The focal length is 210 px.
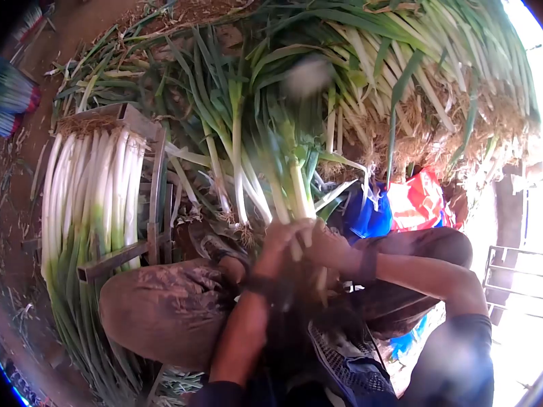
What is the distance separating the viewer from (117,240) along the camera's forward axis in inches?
14.72

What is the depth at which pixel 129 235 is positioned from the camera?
1.369 feet

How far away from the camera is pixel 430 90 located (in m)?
0.38

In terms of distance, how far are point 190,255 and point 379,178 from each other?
2.494ft

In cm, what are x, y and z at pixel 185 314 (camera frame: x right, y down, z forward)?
(-13.1, 16.6, 26.2)

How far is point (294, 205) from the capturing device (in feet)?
1.65

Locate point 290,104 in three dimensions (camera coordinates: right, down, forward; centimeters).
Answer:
(6.1, -32.5, 62.6)

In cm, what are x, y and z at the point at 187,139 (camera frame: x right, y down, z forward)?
(-30.1, -23.0, 67.8)

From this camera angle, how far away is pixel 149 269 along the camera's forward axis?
26.3cm

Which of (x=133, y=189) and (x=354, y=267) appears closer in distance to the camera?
(x=354, y=267)

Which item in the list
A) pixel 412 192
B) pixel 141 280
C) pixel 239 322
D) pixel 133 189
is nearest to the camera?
pixel 141 280

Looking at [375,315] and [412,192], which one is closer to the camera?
[375,315]

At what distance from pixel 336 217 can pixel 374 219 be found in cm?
13.7

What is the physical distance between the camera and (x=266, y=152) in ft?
1.85

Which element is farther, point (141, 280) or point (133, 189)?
point (133, 189)

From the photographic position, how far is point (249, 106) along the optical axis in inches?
25.10

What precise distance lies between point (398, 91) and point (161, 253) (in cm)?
90.4

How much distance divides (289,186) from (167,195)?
1.331ft

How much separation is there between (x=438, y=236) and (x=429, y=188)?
1.725ft

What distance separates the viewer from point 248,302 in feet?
1.12

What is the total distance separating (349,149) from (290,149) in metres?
0.29

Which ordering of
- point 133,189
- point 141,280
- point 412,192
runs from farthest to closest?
point 412,192 > point 133,189 > point 141,280

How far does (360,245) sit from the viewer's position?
53.2cm
